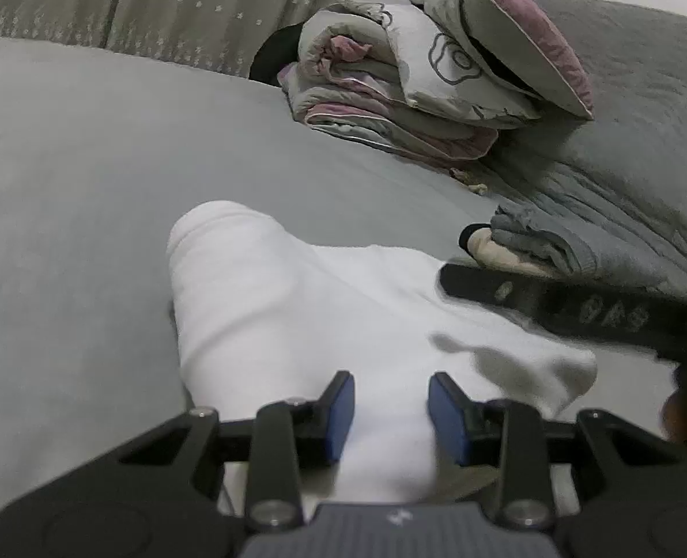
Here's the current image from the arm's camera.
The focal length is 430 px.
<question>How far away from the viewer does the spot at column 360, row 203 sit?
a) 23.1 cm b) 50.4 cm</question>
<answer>b</answer>
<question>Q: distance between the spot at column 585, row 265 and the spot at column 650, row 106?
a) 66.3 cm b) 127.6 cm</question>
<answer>a</answer>
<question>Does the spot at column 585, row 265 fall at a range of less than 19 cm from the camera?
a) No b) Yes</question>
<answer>a</answer>
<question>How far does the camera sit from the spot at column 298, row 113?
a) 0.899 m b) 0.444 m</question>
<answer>a</answer>
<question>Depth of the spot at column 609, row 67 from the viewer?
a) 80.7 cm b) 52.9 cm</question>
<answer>a</answer>
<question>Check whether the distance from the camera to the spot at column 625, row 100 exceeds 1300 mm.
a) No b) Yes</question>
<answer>a</answer>
